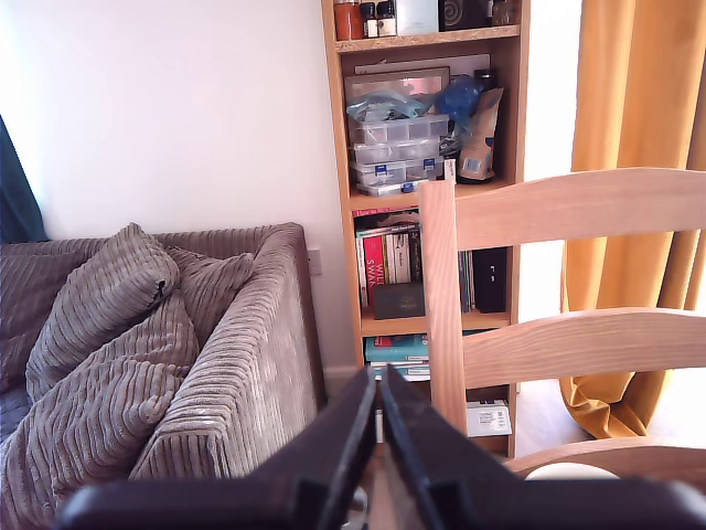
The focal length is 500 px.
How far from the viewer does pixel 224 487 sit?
0.187 feet

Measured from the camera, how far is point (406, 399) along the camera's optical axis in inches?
4.22

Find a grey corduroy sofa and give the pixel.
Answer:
(222,377)

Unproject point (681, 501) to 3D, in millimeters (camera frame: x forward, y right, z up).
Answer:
(53, 34, -25)

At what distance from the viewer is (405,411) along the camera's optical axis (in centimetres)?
10.1

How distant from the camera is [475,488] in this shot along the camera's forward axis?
0.056m

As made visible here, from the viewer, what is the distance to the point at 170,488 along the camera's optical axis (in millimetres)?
57

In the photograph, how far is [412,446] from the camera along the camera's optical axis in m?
0.087

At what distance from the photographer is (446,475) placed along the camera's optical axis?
0.076 metres

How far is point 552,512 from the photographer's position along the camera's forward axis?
52mm

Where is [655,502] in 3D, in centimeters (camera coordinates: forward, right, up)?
(5.2, 3.1, -2.5)
